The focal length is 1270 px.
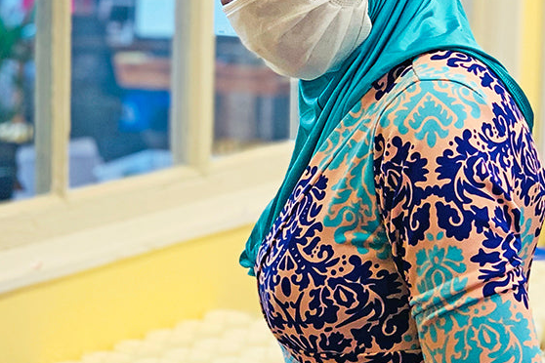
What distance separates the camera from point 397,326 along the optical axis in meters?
1.06

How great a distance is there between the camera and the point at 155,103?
6479 millimetres

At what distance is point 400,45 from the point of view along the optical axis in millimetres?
1076

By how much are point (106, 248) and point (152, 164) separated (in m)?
3.44

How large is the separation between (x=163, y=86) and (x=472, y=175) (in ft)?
18.1

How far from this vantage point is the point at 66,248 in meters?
2.09

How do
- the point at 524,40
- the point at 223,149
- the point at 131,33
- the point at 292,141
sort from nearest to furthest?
the point at 292,141 < the point at 524,40 < the point at 223,149 < the point at 131,33

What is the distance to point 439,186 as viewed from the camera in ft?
3.14

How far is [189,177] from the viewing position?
2.41m

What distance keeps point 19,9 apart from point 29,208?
19.0ft

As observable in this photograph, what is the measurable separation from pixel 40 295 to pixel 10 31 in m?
4.46

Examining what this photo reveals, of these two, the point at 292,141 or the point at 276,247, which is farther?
the point at 292,141

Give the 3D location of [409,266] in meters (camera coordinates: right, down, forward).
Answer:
(0.11, 0.07, 0.98)

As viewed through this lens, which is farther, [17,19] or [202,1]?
[17,19]

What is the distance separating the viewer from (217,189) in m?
2.48

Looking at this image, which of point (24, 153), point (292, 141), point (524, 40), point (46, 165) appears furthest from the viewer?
point (24, 153)

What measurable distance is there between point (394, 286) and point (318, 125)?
0.60 ft

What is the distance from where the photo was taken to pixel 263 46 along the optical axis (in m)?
1.14

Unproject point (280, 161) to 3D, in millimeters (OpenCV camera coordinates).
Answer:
(18, -42, 2652)

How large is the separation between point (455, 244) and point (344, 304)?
14 cm

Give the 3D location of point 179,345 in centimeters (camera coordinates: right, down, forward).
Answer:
(-16, 28, 215)

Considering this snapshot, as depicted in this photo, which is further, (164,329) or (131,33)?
(131,33)

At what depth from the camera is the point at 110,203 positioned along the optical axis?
2214mm
